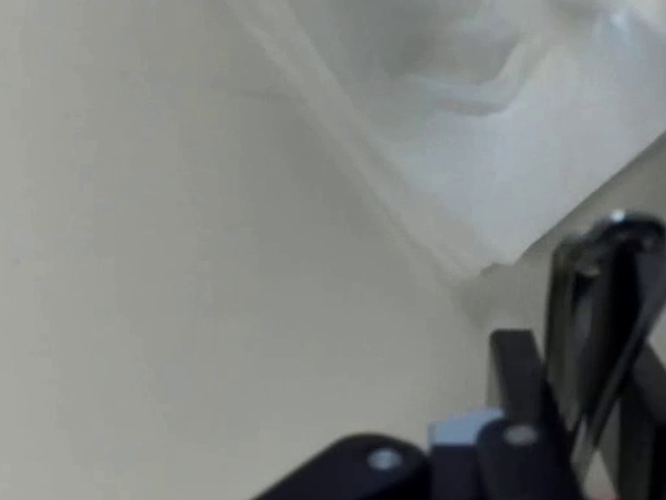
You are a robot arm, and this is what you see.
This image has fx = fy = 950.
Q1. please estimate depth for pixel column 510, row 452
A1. 12.1 centimeters

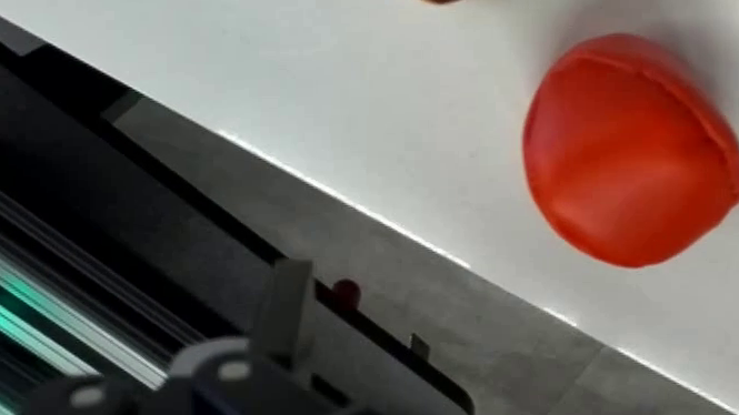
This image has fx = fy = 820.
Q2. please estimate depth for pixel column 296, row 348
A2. 12.8 centimeters

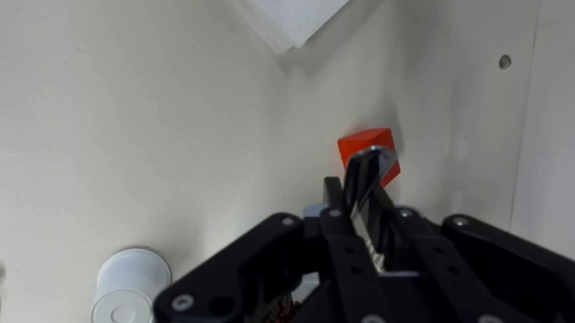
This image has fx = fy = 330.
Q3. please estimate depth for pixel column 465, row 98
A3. 30.6 centimeters

